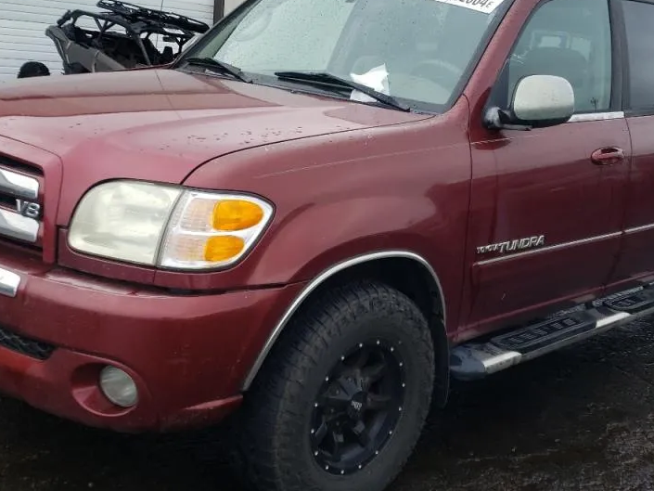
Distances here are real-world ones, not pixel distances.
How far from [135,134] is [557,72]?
1.92m

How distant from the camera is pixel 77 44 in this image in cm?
990

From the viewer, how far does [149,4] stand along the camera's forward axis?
14.6m

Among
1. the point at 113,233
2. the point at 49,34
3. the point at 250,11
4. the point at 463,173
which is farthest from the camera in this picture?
the point at 49,34

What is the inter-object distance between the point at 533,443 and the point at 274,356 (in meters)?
1.56

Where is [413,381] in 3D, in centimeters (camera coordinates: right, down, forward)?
(30, 47, 327)

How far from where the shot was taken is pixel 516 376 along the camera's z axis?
4.79 metres

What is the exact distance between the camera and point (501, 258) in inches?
141

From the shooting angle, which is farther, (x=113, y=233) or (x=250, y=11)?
(x=250, y=11)

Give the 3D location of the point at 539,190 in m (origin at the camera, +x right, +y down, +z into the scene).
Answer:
(0.82, -0.21, 3.65)

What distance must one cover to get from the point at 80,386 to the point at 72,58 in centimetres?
769

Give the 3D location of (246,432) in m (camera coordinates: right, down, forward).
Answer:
(-0.25, 0.57, 2.94)

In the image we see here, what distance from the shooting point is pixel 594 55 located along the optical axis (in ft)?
13.6

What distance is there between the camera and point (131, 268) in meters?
2.69

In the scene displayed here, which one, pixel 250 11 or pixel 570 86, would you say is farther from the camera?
pixel 250 11

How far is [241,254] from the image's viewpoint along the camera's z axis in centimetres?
271

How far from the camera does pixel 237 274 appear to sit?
8.88 ft

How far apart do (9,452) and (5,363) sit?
824 millimetres

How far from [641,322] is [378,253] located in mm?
3478

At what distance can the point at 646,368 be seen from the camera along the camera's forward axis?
506 centimetres

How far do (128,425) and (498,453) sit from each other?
1.72 m

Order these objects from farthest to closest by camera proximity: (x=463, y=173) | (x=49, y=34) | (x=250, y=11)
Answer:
(x=49, y=34)
(x=250, y=11)
(x=463, y=173)

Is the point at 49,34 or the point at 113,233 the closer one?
the point at 113,233
